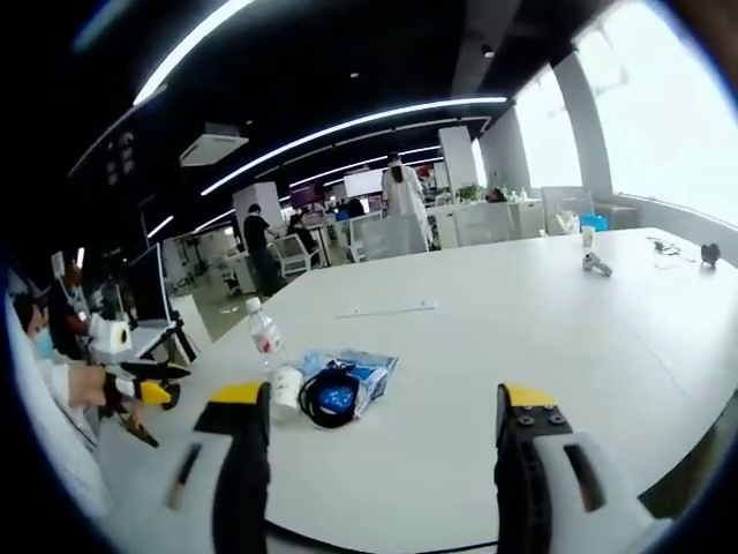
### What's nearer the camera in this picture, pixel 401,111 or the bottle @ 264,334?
The bottle @ 264,334 is in front.

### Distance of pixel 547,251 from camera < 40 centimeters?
No

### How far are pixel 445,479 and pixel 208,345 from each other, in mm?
Estimated: 2348 millimeters.

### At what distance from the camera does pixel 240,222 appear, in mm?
Somewhere near 5200 millimeters.

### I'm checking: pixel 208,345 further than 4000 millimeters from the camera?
No

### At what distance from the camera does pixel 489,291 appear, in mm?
649 millimeters from the camera.

